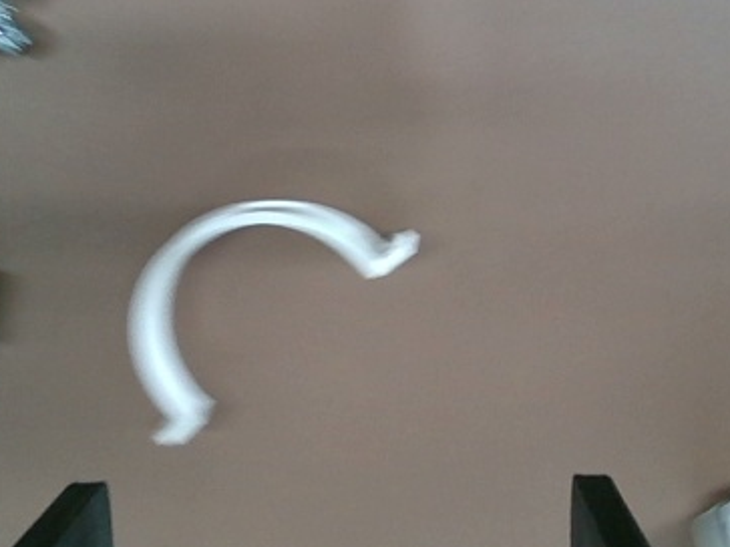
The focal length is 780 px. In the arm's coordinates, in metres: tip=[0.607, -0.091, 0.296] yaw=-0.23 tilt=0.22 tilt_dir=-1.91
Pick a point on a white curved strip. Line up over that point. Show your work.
White curved strip: pixel (258, 218)
Where the gripper would land: (388, 150)
Error right in the image ≈ -0.076 m
Error up in the image ≈ -0.036 m
Image right, in the arm's axes = (cos(yaw), sin(yaw)) = (cos(-0.23), sin(-0.23)) = (0.974, -0.228)
Image up, in the arm's axes = (-sin(yaw), cos(yaw)) = (0.228, 0.974)
Move = error right × image right + error up × image up = -0.076 × (0.974, -0.228) + (-0.036) × (0.228, 0.974) = (-0.082, -0.018) m
New position = tip + move = (0.607, -0.091) + (-0.082, -0.018) = (0.525, -0.109) m
Length of the move = √((-0.082)² + (-0.018)²) = 0.084 m
Lined up before moving (within 0.02 m)? 0.084 ≥ 0.02, so no
